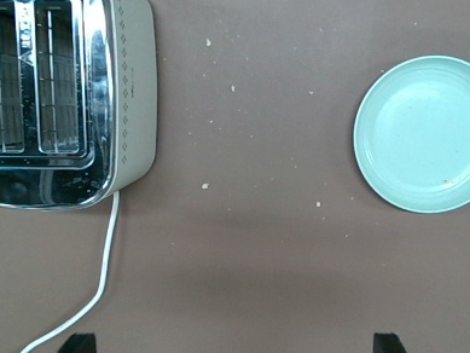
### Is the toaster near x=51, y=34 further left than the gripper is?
yes

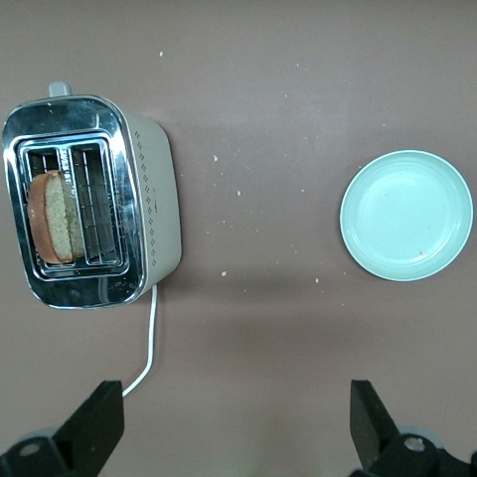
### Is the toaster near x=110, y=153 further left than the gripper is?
yes

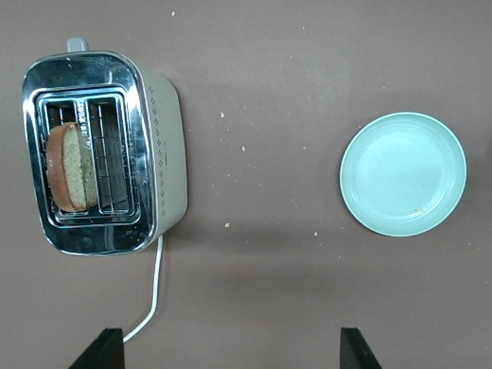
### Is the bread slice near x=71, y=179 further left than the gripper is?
yes

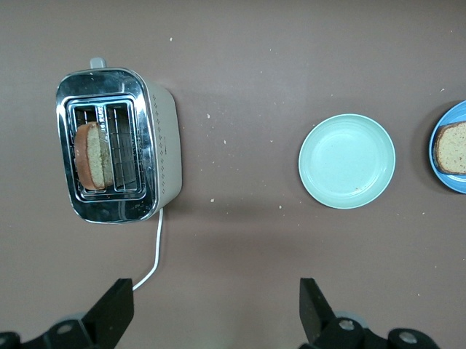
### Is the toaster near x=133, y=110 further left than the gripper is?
yes

